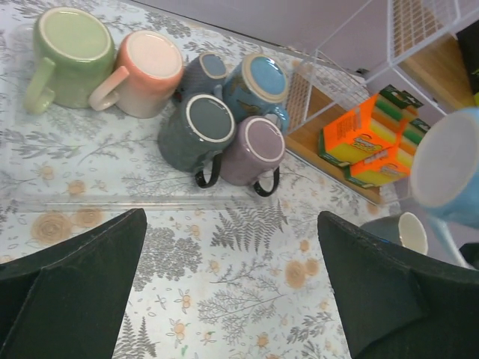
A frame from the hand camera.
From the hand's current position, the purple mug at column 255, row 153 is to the right.
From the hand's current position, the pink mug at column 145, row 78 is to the left.
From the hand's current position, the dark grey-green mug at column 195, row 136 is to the left.
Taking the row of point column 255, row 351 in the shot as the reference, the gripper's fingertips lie above it.
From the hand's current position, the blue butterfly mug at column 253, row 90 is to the right.
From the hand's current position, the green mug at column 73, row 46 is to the left.
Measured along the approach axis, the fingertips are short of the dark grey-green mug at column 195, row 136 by 19.7 centimetres.
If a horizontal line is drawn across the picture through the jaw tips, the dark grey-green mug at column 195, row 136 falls above it.
